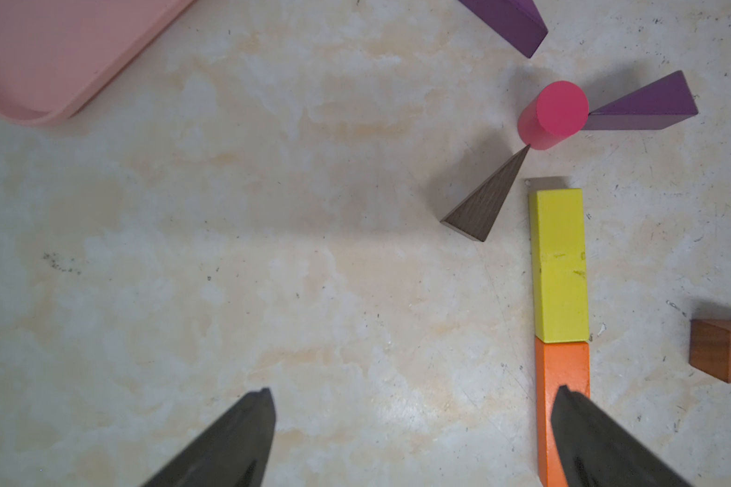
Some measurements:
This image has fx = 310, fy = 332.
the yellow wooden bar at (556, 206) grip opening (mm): 31
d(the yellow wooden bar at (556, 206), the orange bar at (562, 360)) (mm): 88
